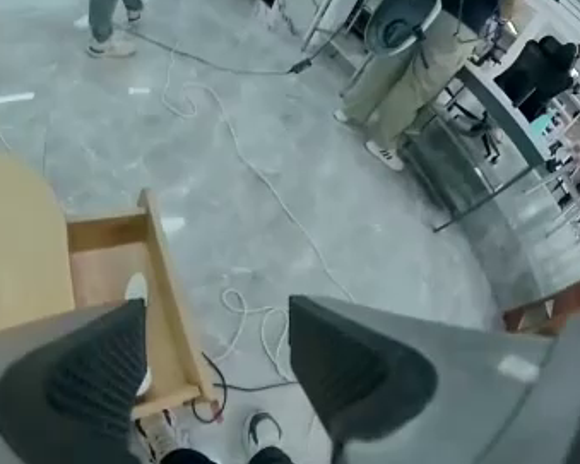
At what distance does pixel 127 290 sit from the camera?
0.41 metres

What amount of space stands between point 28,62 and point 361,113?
1996 millimetres

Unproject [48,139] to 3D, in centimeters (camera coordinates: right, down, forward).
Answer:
(-90.6, -31.8, 65.4)

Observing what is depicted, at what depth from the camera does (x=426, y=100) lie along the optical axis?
1299mm

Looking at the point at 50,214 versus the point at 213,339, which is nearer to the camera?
the point at 50,214

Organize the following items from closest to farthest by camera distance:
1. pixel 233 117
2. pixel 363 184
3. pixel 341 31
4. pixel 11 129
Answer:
pixel 11 129 → pixel 233 117 → pixel 363 184 → pixel 341 31

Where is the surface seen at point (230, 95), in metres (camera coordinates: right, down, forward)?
(-0.301, -0.747, 1.251)

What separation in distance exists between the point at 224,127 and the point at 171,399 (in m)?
1.10

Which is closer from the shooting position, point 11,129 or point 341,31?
point 11,129

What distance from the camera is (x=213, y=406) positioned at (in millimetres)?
695

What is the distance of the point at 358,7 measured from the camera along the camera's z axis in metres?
1.89

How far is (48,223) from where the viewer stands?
0.909 ft

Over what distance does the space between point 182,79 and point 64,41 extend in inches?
30.53

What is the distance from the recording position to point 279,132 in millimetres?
1303

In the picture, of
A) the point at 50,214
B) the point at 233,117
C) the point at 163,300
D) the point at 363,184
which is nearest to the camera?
the point at 50,214

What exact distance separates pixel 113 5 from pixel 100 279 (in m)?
1.33

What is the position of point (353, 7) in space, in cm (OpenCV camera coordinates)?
(73.1, -199.0, 188.8)

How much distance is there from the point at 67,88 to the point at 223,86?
836 mm

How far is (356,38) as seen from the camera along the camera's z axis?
6.570ft

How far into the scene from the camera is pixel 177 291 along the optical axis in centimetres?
39.6

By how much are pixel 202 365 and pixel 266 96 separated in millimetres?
1432

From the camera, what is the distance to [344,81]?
6.657 ft
